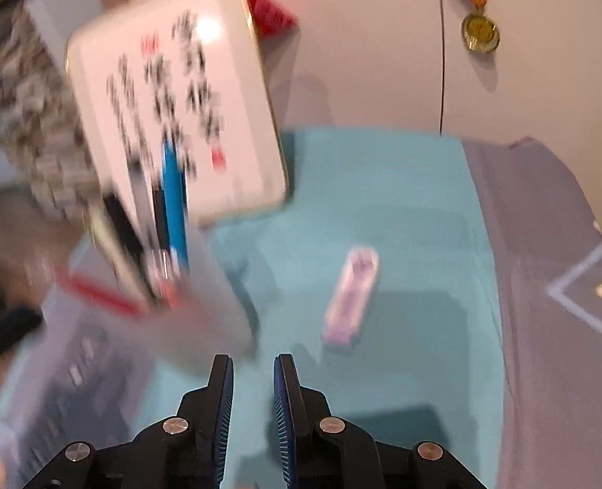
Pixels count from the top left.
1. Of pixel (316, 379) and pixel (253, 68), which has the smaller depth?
Going with pixel (316, 379).
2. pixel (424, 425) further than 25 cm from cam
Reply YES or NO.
NO
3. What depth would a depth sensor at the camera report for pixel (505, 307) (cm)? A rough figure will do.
Depth: 21 cm.
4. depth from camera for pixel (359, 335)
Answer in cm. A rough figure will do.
Roughly 21 cm.
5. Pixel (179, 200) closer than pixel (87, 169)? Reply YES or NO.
YES
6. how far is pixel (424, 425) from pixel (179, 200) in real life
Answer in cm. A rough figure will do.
Best guess: 20 cm.
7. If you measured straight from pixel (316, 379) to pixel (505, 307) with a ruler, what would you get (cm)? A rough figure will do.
Best guess: 15 cm.
